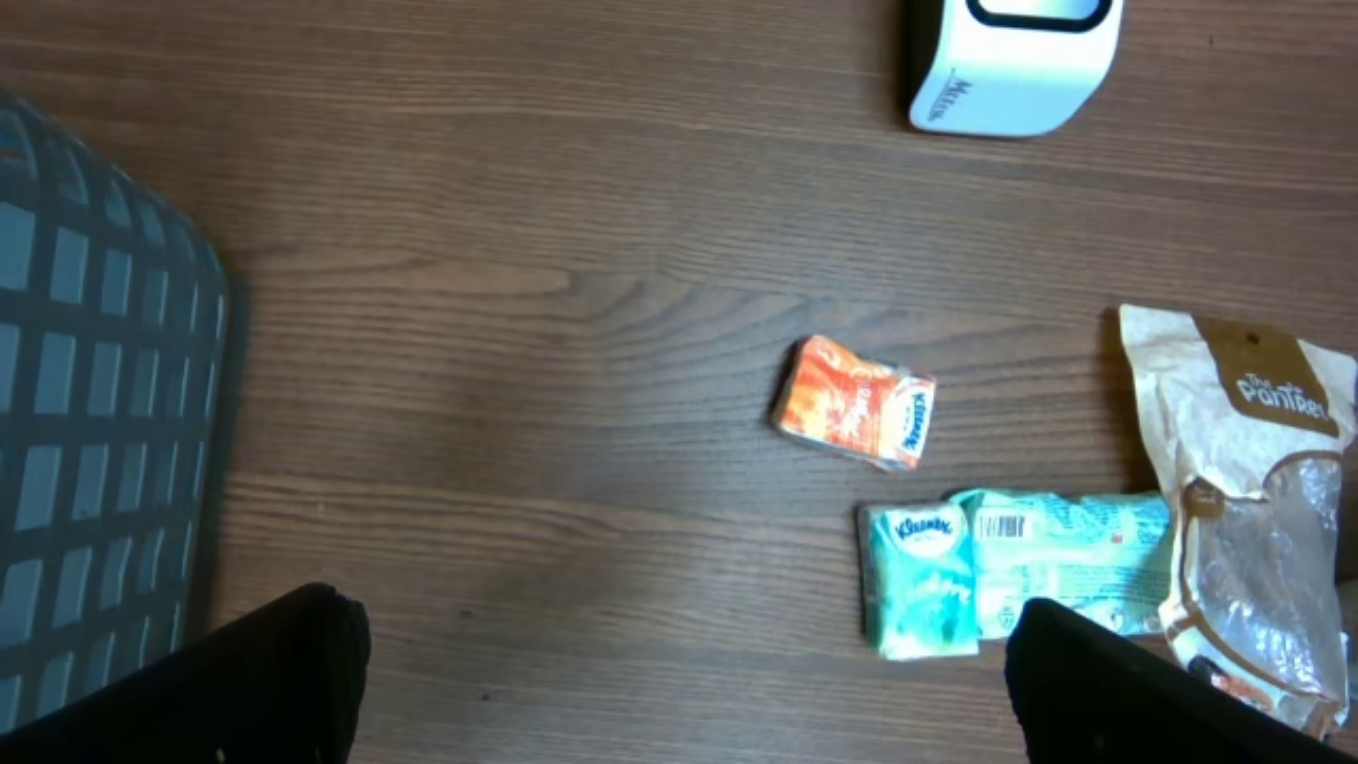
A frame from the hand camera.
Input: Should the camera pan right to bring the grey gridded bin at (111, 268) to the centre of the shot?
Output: no
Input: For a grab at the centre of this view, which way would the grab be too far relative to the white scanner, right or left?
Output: left
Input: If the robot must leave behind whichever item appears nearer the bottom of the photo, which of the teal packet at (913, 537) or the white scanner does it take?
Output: the white scanner
